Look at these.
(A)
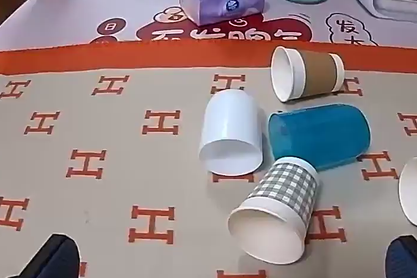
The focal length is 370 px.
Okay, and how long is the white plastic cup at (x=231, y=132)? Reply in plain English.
9.8cm.
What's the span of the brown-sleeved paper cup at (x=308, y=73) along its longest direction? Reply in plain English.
About 10.0cm.
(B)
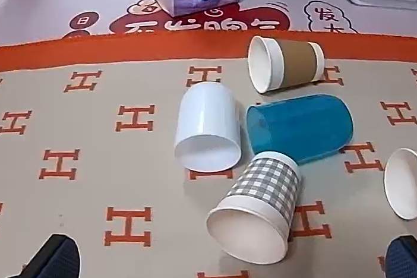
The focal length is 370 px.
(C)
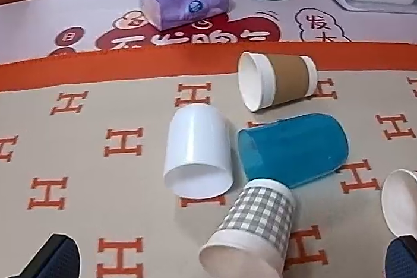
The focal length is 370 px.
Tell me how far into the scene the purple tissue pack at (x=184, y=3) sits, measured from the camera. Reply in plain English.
Approximately 57.3cm.
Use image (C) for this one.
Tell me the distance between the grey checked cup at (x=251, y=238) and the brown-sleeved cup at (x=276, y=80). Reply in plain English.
21.0cm or so.
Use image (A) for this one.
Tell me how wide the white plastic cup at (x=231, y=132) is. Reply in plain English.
Best guess: 6.5cm.
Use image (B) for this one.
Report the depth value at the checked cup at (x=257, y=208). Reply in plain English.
That's 27.6cm.
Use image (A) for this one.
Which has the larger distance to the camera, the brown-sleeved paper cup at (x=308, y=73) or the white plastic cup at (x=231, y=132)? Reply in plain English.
The brown-sleeved paper cup sits farther back.
